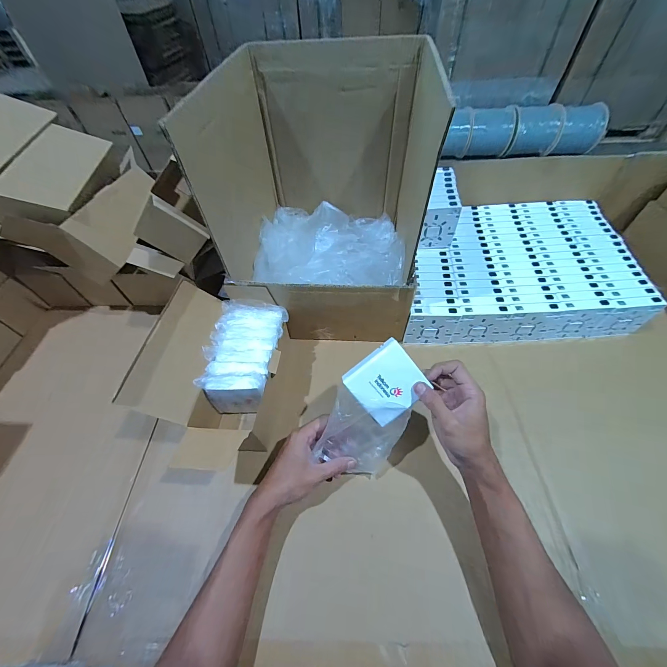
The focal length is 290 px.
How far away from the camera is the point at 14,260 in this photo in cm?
58.0

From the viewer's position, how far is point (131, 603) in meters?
0.354

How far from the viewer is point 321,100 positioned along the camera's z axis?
51.7cm

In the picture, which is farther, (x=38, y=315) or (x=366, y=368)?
(x=38, y=315)

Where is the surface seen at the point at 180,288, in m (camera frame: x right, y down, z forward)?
(-0.238, -0.070, 0.458)

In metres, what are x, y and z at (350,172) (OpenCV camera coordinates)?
(0.036, -0.330, 0.603)

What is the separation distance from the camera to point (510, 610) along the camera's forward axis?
30.6 centimetres

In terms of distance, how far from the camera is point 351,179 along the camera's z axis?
613 mm

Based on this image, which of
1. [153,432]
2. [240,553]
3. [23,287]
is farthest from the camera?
[23,287]

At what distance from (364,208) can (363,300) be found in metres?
0.306

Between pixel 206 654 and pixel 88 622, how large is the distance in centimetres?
17.7

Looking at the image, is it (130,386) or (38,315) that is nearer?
(130,386)

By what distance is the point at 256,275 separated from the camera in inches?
21.59

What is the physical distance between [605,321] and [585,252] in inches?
5.80

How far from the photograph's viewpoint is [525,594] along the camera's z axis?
0.299 meters

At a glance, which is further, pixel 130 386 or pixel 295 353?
pixel 295 353

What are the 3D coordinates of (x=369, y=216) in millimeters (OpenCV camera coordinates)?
(85, -274, 688)

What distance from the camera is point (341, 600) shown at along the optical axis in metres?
0.360

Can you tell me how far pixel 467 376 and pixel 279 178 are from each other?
0.536 m

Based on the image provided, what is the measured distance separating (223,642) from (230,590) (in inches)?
1.62

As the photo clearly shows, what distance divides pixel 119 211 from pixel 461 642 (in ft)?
2.596

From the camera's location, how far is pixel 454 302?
51.5 centimetres

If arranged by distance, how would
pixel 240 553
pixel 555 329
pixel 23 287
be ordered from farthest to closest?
pixel 23 287 → pixel 555 329 → pixel 240 553
